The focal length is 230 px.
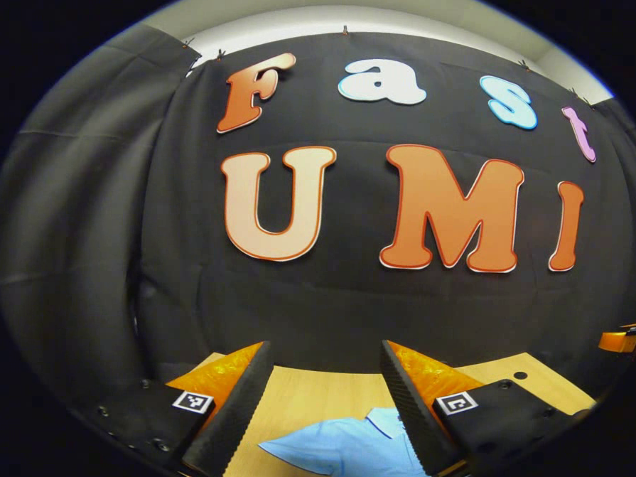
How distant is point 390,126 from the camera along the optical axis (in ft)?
1.630

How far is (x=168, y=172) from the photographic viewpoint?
22.77 inches

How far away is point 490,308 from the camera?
432 millimetres

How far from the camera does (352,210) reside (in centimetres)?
51.2

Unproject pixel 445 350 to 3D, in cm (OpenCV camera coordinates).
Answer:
(33.1, 32.6, 45.5)

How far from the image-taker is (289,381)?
51.7cm

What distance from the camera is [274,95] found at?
1.889ft

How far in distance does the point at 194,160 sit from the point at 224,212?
0.251m

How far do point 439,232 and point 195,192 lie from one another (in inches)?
27.32

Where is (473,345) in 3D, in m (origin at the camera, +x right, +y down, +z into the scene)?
(0.417, 0.323, 0.440)

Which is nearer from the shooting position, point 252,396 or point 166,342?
point 252,396

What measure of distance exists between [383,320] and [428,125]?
0.577 m

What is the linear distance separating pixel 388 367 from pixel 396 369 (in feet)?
0.058

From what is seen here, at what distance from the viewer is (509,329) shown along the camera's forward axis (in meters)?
0.416

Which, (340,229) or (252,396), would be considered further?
(340,229)

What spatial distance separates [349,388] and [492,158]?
2.622 ft

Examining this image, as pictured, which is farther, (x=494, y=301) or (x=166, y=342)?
(x=166, y=342)

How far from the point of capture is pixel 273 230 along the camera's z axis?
1.838ft

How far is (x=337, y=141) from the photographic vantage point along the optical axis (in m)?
0.523

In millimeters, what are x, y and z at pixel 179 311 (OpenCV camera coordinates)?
(-443, 256, 590)

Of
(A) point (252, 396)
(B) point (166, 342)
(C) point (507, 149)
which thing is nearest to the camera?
(A) point (252, 396)

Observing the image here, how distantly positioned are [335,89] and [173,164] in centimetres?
56.0

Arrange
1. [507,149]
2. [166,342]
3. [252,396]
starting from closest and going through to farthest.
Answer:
[252,396] → [507,149] → [166,342]
